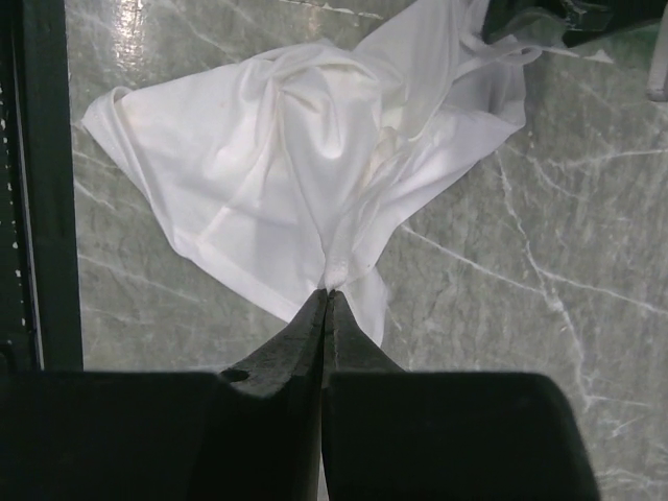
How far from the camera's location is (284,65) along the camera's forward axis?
0.286m

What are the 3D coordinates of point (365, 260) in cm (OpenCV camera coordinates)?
(2.0, 1.0, 34.5)

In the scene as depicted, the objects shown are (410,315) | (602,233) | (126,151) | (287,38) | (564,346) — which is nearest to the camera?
(126,151)

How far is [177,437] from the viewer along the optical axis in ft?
0.100

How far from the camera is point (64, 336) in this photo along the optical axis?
0.313 m

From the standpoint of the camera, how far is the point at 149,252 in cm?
31.1

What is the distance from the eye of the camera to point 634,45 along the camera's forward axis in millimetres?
361

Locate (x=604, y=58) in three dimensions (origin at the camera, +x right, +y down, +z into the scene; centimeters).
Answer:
(23.2, -16.7, 35.8)

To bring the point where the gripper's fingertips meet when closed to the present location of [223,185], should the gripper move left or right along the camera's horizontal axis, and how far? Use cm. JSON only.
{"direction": "left", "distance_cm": 8.3}

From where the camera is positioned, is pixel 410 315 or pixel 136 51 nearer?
pixel 136 51

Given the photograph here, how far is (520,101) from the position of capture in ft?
1.135

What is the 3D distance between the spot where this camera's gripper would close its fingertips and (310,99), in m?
0.172

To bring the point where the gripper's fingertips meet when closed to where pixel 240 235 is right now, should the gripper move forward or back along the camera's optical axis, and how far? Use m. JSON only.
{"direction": "forward", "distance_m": 0.172}

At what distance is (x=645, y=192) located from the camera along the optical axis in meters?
0.405

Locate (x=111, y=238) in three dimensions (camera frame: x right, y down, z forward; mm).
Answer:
(-171, -7, 302)

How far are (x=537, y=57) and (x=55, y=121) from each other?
0.373 m

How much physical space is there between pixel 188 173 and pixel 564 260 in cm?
35.3

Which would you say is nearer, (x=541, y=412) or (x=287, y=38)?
(x=541, y=412)

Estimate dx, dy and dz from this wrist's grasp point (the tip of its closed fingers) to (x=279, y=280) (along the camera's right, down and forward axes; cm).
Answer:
(-4.6, 0.8, 18.9)

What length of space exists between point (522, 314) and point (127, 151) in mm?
374

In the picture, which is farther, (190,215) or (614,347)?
(614,347)

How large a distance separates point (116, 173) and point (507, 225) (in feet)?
1.075

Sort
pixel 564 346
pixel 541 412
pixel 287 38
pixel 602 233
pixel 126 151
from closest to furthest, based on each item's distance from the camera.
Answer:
pixel 541 412 → pixel 126 151 → pixel 287 38 → pixel 602 233 → pixel 564 346

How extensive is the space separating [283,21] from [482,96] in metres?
0.168

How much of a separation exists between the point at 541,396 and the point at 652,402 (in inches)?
23.65

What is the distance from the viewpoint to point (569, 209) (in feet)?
1.276

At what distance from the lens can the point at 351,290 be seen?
354mm
